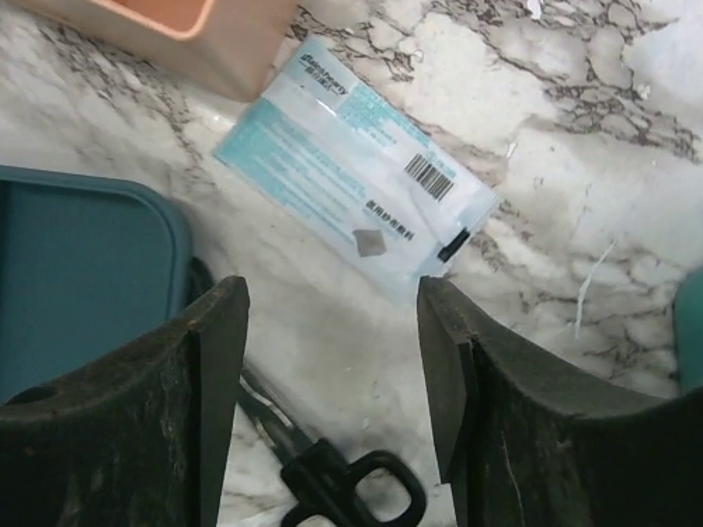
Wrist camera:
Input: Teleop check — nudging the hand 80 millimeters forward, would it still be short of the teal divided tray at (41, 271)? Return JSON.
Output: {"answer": false}
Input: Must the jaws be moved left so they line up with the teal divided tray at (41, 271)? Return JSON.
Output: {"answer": true}
